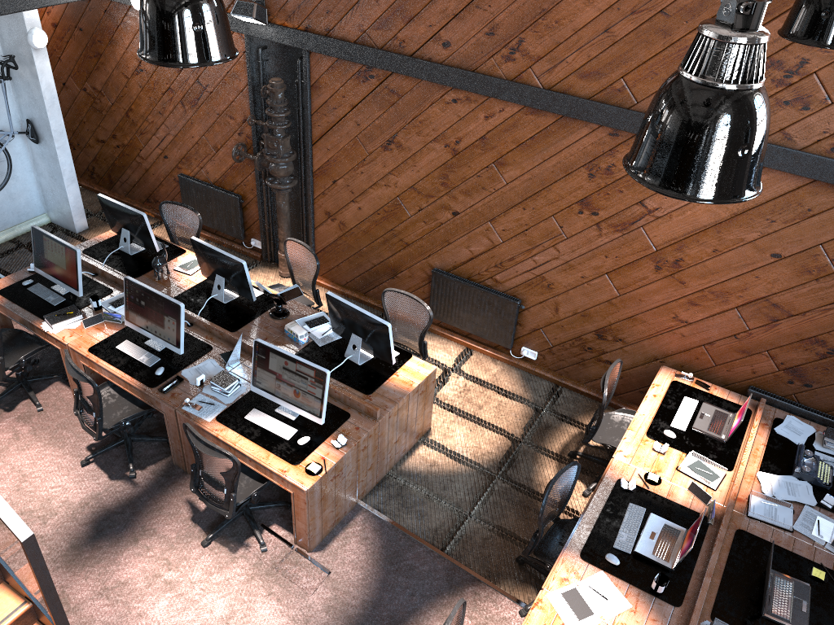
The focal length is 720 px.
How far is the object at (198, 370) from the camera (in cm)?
612.2
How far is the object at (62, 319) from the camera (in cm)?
654.5
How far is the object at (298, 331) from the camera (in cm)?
656.2
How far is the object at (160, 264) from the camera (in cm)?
720.1
